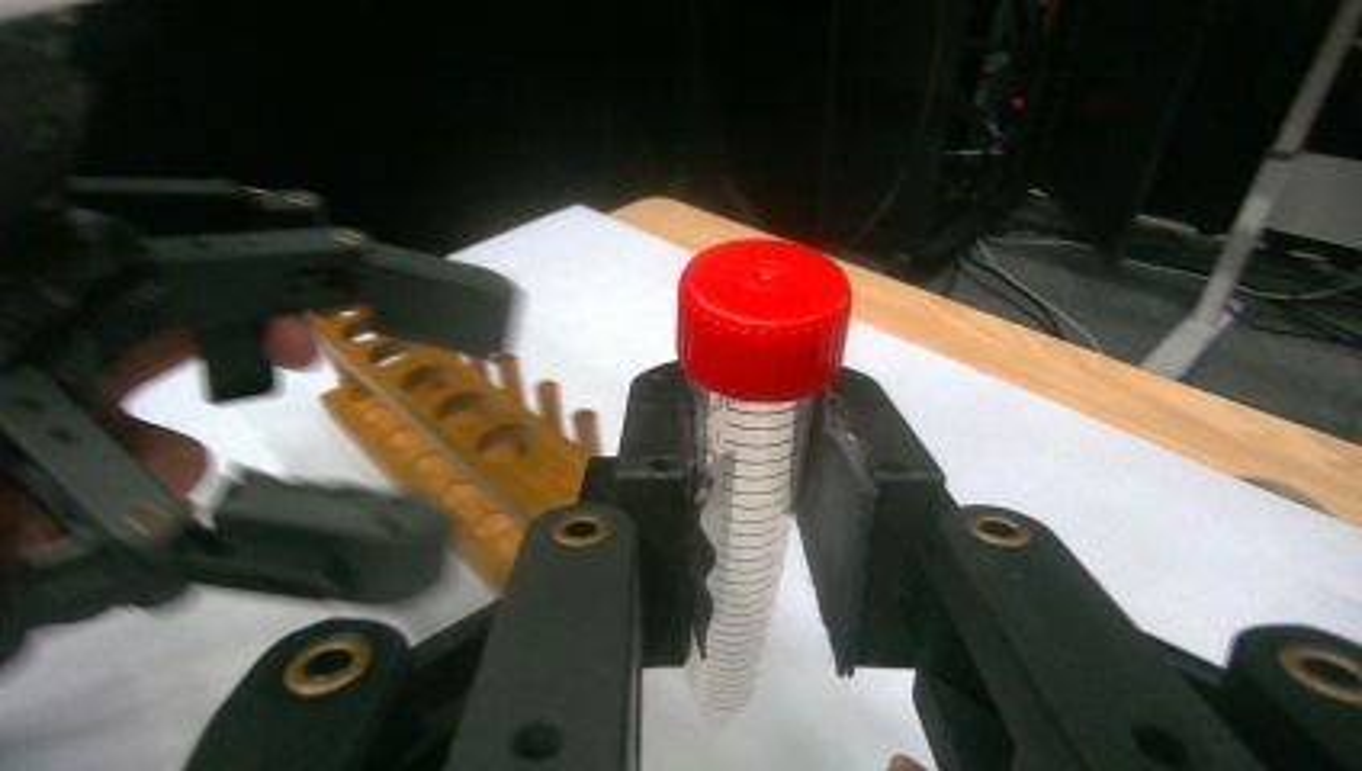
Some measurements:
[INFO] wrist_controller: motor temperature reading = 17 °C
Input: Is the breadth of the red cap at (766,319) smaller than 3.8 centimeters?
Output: Yes
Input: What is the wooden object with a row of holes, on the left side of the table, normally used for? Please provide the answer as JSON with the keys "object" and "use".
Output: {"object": "wooden rack", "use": "holding tubes upright"}
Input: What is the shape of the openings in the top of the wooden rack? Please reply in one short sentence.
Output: The openings in the top of the wooden rack are round.
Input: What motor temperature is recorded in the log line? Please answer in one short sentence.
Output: The recorded motor temperature is 17 °C.
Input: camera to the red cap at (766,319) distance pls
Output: 7.3 centimeters
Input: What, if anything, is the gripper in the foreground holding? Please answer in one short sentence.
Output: The gripper is holding a clear graduated tube with a red cap.
